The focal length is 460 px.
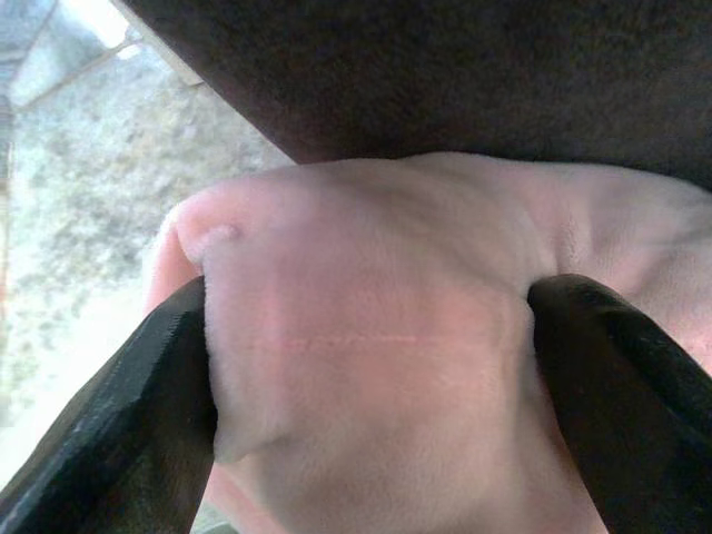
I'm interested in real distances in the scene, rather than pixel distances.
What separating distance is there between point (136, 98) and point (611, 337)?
20.60 inches

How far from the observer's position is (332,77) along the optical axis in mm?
92

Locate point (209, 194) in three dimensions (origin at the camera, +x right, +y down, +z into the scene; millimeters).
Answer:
(-29, -14, 87)

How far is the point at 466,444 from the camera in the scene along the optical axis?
0.072 m

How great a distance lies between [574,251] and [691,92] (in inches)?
1.51

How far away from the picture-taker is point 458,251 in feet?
0.265

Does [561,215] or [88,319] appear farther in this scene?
[88,319]

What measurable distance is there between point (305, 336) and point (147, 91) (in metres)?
0.498

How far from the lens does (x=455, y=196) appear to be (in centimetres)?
9.1

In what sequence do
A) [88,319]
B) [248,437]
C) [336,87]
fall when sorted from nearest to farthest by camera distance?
[248,437]
[336,87]
[88,319]

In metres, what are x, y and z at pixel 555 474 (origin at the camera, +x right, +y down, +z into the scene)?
(0.036, 0.039, 0.082)

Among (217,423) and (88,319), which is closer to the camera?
(217,423)

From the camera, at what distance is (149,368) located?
6.2 centimetres

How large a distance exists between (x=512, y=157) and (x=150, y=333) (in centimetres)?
9.8

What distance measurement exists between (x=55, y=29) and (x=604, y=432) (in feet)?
2.131

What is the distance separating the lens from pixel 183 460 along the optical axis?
2.56 inches

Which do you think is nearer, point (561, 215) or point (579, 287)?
point (579, 287)

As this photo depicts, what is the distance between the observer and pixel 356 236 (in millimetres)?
73

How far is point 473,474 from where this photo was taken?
0.074 metres

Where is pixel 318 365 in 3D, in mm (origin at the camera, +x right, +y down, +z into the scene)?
(-6, 15, 67)

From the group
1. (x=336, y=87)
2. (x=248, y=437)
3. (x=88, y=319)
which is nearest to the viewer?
(x=248, y=437)

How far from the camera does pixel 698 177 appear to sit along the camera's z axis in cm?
12.1

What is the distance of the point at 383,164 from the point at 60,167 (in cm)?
50.4
